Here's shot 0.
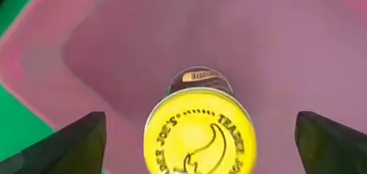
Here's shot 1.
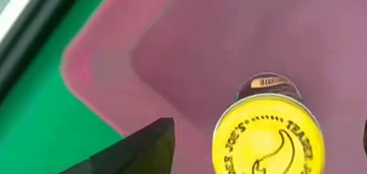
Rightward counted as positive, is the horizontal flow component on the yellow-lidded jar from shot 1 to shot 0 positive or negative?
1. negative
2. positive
1
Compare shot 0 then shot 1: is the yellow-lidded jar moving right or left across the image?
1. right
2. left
1
